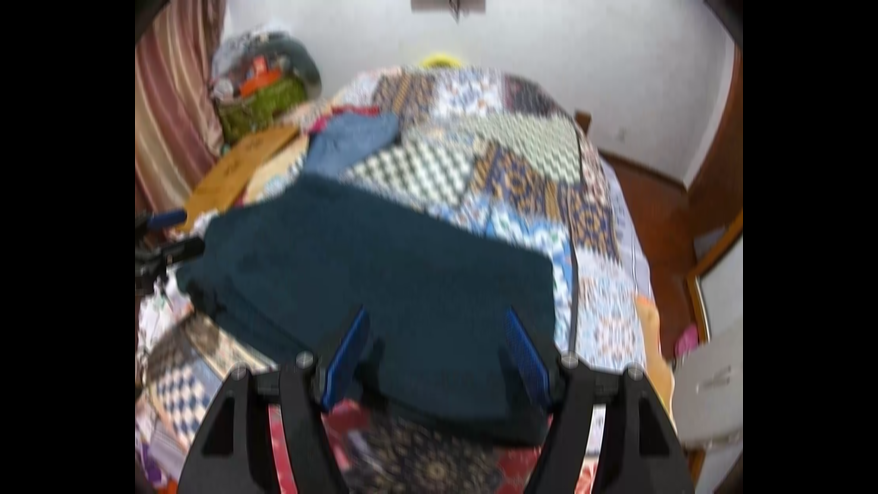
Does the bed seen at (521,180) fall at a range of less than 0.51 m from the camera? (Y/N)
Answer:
Y.
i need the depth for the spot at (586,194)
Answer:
0.389 m.
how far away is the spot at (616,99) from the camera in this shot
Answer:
1.043 m.
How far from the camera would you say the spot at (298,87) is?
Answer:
1.251 m.
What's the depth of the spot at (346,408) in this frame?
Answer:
0.123 m.
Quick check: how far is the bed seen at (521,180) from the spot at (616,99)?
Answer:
1.493 m.
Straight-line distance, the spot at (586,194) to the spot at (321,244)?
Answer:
0.437 m.
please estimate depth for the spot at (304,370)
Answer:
0.065 m.
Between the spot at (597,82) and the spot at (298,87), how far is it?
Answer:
1.998 m.
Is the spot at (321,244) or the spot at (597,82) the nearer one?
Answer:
The spot at (321,244).
